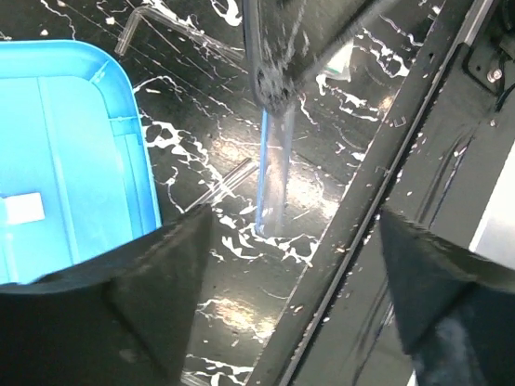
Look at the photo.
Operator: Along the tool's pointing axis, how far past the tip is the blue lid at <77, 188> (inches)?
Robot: About 3.3 inches, forward only.
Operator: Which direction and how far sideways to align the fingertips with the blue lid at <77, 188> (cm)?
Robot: 16.9 centimeters to the left, roughly.
